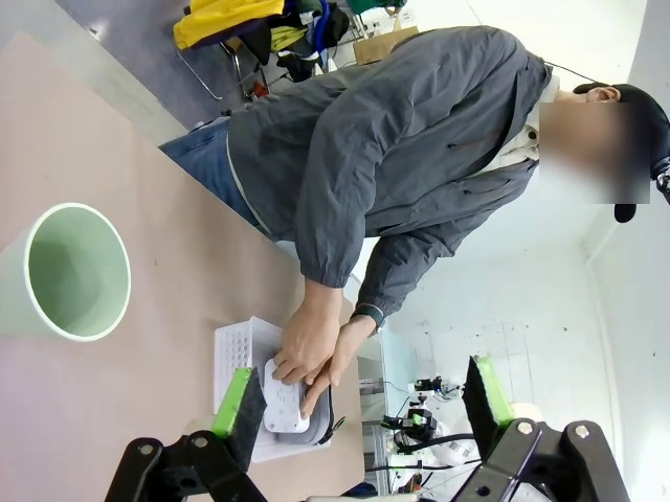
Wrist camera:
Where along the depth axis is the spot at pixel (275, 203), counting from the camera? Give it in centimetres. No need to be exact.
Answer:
roughly 77 cm
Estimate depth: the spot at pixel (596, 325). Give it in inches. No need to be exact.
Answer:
roughly 111 in
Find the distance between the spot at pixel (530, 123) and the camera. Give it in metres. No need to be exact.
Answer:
roughly 0.61 m
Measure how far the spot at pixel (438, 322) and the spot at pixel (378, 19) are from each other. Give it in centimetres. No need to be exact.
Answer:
roughly 299 cm
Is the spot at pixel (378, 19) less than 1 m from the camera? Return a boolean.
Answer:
false
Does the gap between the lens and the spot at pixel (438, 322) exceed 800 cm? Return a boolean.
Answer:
false
